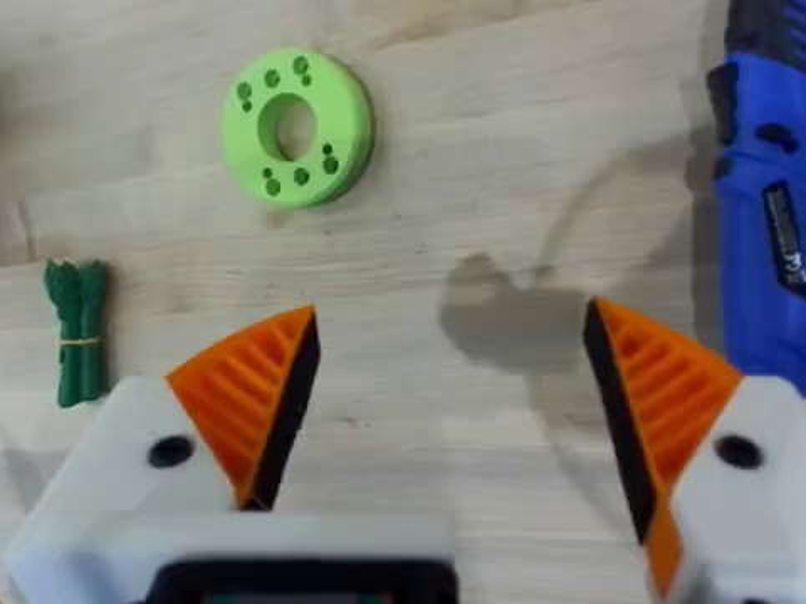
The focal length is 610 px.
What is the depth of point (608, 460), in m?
0.331
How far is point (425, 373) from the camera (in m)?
0.357
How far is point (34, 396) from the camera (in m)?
0.450
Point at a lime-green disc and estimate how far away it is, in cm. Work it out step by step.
Location: (296, 74)
Endpoints: (298, 49), (298, 207)
Size in pixels = 207 - 49 = 158 px
Physical size: about 8.7 cm
Distance from the camera = focal length * physical size / size in pixels = 610 * 8.7 / 158 = 33.6 cm
